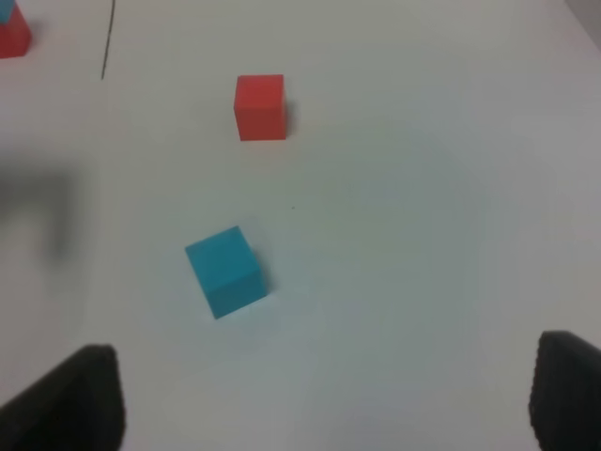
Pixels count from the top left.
Of the blue block located at (223, 262) and the red block located at (259, 105), the one closer to the gripper's fingertips is the blue block.
